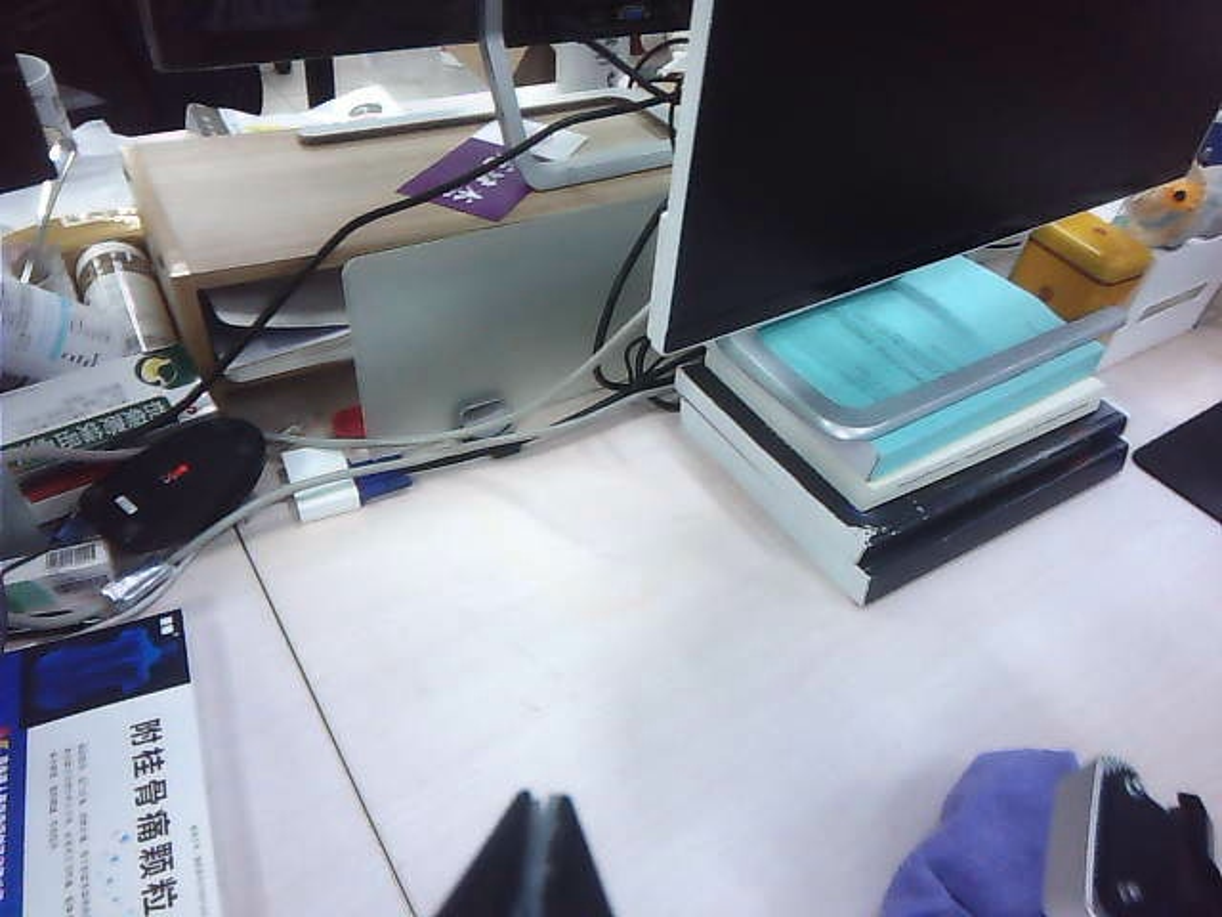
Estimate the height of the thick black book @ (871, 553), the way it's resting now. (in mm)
around 51 millimeters
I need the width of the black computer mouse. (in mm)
around 63 millimeters
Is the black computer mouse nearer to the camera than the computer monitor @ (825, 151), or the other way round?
the computer monitor
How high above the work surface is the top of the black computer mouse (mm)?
around 50 millimeters
